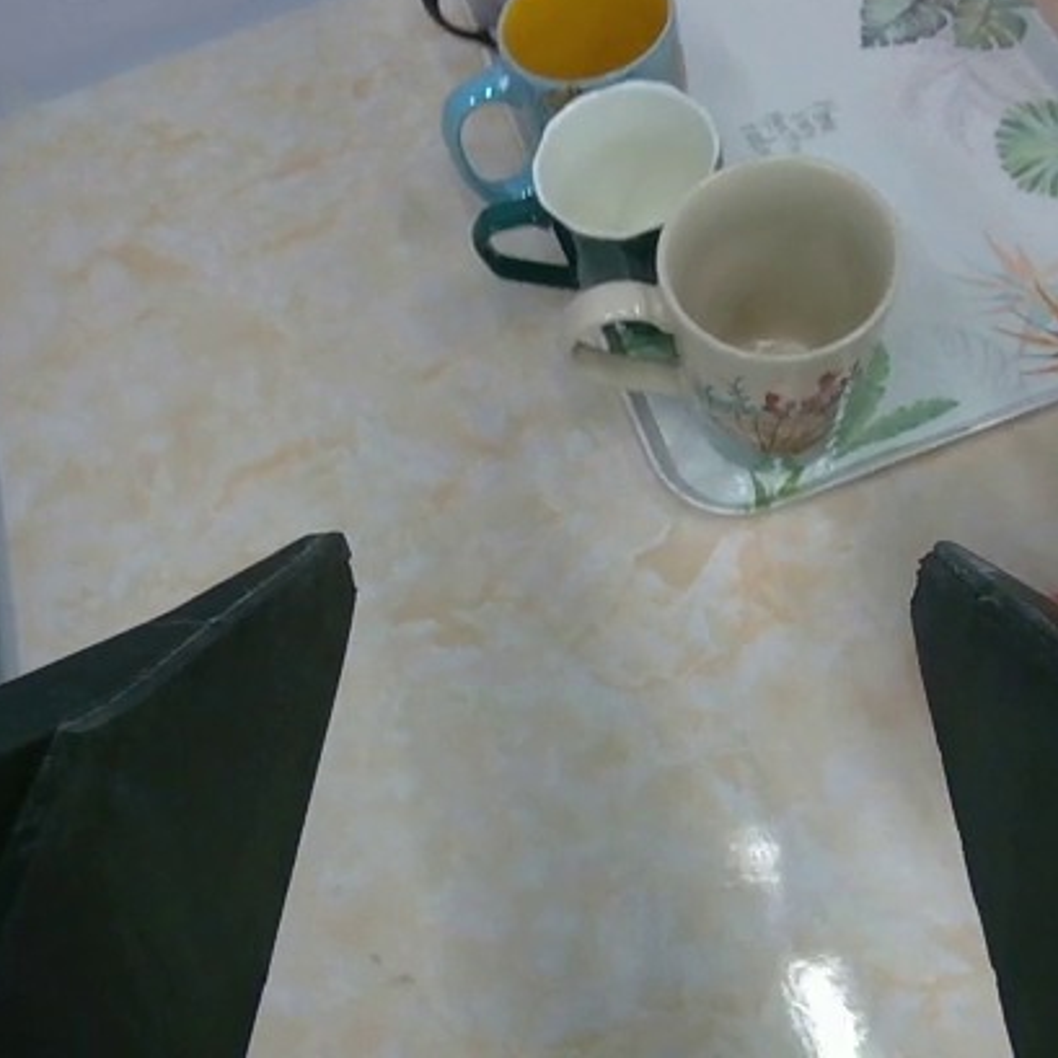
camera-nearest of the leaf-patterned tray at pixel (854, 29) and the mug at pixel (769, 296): the mug
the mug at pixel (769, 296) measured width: 9.1 cm
